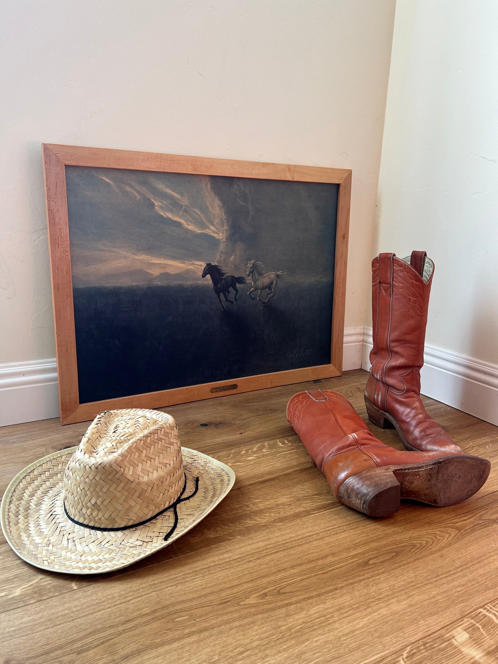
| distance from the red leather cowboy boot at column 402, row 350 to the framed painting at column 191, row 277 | 0.473 meters |
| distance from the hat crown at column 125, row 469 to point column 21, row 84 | 0.753 meters |
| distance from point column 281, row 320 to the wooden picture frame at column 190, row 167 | 0.414 meters |
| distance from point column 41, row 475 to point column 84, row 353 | 0.315 meters |
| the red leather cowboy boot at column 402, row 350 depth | 1.112 meters |
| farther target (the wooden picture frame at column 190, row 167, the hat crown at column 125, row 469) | the wooden picture frame |
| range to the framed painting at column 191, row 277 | 1.252 meters |
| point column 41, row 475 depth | 0.916 meters |
